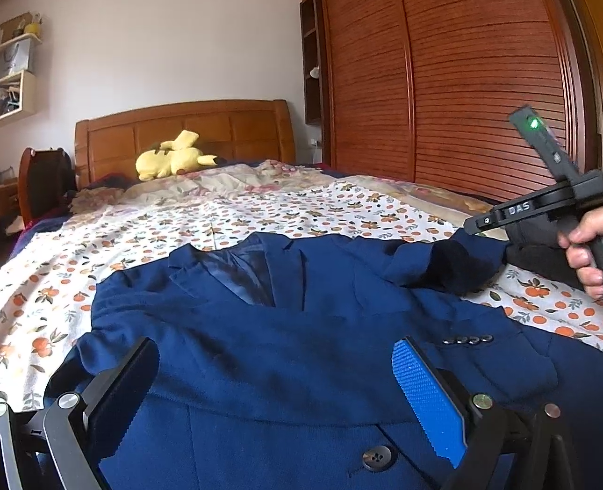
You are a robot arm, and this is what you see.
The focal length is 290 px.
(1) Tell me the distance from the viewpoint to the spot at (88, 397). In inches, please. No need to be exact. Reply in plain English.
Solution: The distance between the lens and the spot at (88, 397) is 2 in.
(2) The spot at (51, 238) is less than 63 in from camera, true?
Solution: yes
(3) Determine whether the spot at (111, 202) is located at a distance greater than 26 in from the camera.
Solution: yes
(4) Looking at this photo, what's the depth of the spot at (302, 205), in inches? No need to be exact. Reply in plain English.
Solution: The spot at (302, 205) lies at roughly 35 in from the camera.
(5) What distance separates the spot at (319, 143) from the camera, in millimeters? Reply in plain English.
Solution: The depth of the spot at (319, 143) is 2133 mm.
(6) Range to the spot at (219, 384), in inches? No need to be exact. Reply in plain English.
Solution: The spot at (219, 384) has a depth from the camera of 8 in.
